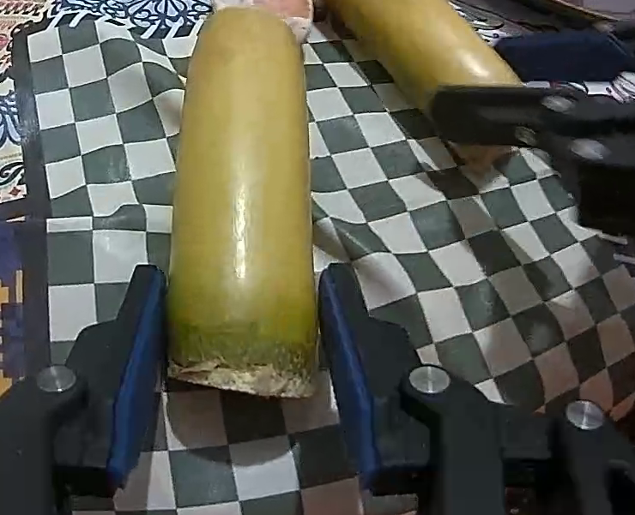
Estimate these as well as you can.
[request] Along the viewing direction, how far away is the surface at (35, 421) in centimetres?
[reply] 6.7
[request] Compute the depth of the surface at (241, 317) in camera coordinates. Use centimetres.
[reply] 10.4
[request] What's the spatial distance between the surface at (241, 317) and the surface at (173, 363) in centimetres?
[reply] 1.9
[request] From the camera, how far is the surface at (27, 366) in centimetres?
[reply] 11.9
